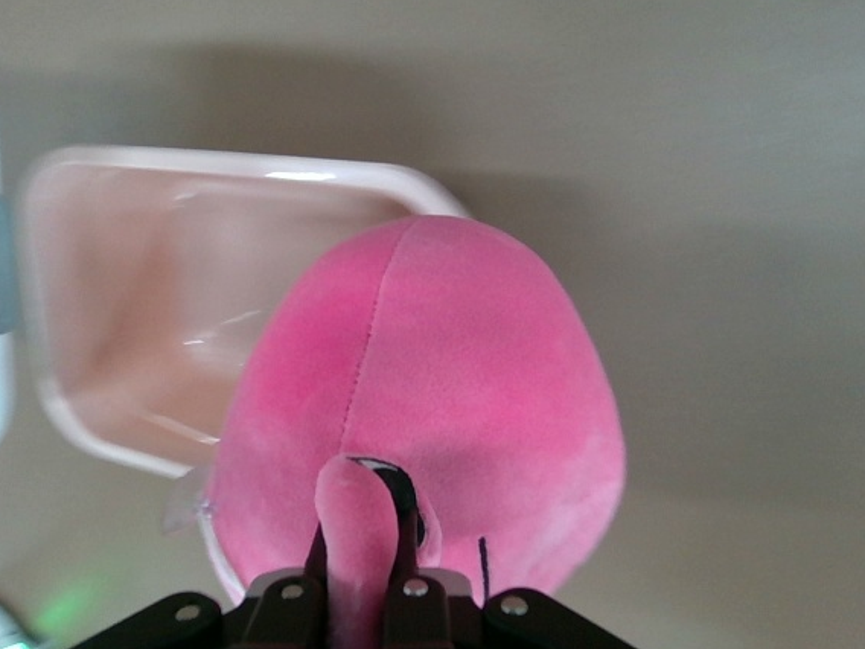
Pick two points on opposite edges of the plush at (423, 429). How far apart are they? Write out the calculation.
Physical size ≈ 15.0 cm
Endpoints: (216, 540), (590, 341)
Apparent size = √((590 − 216)² + (540 − 341)²) = 424 px
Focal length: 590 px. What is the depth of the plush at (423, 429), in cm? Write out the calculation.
Depth = focal length × physical size ÷ apparent size = 590 × 15.0 ÷ 424 = 20.9 cm
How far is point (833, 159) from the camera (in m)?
0.376
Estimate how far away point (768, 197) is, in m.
0.394
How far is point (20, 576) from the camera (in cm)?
79.1
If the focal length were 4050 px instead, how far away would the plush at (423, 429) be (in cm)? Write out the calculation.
Depth = focal length × physical size ÷ apparent size = 4050 × 15.0 ÷ 424 = 143.3 cm
